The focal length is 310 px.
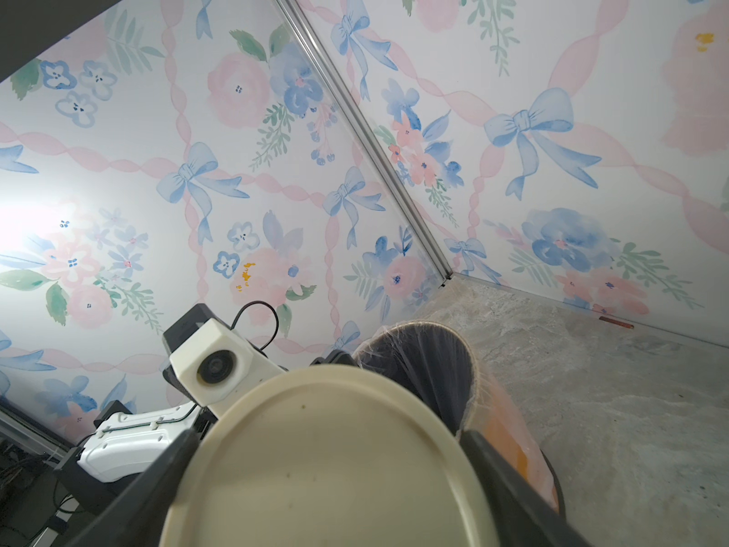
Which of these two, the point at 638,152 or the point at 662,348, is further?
the point at 662,348

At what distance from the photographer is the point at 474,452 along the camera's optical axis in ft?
0.300

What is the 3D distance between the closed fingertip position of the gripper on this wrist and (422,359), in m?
0.409

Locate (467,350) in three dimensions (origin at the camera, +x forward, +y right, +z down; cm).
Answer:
(37.8, 12.1, 8.6)

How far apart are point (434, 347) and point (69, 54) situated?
2.641ft

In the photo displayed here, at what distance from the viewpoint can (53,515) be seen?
0.625m

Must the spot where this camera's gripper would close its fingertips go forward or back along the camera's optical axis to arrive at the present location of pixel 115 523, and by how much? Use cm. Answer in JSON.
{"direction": "back", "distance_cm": 3.8}

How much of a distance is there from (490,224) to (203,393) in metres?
0.682

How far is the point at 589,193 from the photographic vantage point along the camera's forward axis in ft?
1.630

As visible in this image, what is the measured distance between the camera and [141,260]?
62.9cm

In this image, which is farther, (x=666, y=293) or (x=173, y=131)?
(x=173, y=131)

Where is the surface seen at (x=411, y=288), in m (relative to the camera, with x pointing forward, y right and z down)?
(0.979, 0.142, 0.045)

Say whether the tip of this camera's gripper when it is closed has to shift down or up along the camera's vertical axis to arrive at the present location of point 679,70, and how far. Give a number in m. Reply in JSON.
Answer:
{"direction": "up", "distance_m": 0.243}

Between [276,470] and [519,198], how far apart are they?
0.634 meters

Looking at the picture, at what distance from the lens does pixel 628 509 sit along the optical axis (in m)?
0.412

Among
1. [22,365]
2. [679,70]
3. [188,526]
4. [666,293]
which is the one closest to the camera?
[188,526]

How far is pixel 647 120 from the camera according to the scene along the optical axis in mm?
387

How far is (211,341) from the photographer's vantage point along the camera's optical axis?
0.154 meters

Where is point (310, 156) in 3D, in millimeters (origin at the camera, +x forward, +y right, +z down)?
(770, -140, -277)

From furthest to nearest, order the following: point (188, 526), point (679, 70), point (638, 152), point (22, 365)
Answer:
point (22, 365), point (638, 152), point (679, 70), point (188, 526)

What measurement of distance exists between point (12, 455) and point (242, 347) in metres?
0.887

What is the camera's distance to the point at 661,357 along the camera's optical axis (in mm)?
513

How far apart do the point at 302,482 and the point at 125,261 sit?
2.412 feet

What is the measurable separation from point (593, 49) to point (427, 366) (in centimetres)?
42.5

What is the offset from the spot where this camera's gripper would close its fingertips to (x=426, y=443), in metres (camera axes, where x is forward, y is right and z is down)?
(-0.009, 0.024, -0.007)

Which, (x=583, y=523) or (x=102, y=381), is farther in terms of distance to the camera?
(x=102, y=381)

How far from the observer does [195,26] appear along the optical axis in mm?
614
